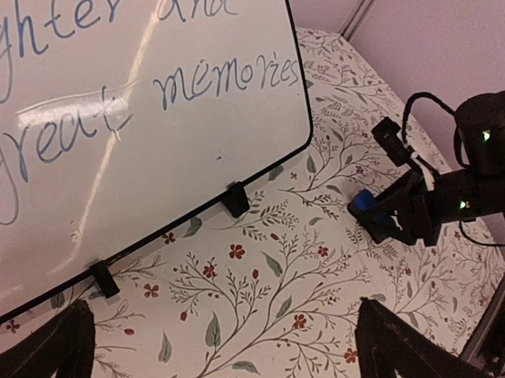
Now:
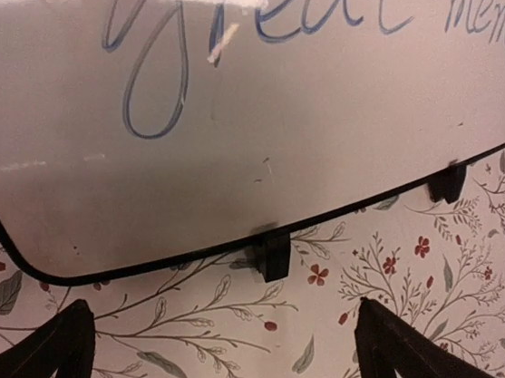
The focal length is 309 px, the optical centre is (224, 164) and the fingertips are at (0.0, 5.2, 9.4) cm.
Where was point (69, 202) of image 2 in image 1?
out of view
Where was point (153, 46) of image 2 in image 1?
out of view
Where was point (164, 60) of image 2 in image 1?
[3, 186]
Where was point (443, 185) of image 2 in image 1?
[234, 204]
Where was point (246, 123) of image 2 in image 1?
[52, 206]
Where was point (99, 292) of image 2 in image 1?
[14, 334]
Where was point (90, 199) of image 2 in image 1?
out of view
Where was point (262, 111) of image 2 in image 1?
[58, 197]
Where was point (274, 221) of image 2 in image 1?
[96, 258]
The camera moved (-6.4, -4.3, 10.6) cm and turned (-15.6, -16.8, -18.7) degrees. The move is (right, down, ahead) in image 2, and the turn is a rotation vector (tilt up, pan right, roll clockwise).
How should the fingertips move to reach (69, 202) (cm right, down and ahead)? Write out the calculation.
In image 1: out of view, so can't triangulate
Depth ≈ 10.7 cm
Right of the camera ≈ -5.9 cm
Down from the camera ≈ 1.4 cm
From the fingertips = (right, down, depth) − fingertips = (-5.9, 1.4, 10.7) − (0.0, 5.2, 9.4) = (-5.9, -3.8, 1.3) cm
Between the fingers? no
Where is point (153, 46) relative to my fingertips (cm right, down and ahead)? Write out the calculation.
In image 1: out of view, so can't triangulate
Depth ≈ 9.0 cm
Right of the camera ≈ -2.2 cm
Down from the camera ≈ -3.7 cm
From the fingertips = (right, down, depth) − fingertips = (-2.2, -3.7, 9.0) − (0.0, 5.2, 9.4) = (-2.2, -8.9, -0.4) cm
Between the fingers? no
